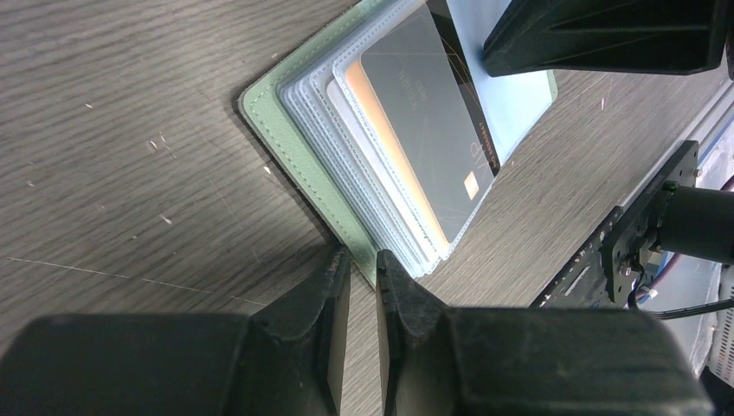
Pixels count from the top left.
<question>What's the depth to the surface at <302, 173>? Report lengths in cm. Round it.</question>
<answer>approx. 13 cm</answer>
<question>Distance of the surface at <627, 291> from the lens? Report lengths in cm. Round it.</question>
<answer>approx. 35 cm</answer>
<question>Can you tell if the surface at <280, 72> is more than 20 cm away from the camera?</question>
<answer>no</answer>
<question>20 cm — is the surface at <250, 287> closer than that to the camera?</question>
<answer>yes</answer>
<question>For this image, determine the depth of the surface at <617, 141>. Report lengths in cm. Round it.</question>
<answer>approx. 29 cm</answer>
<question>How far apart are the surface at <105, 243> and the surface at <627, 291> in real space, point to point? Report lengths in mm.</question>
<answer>approx. 403 mm</answer>
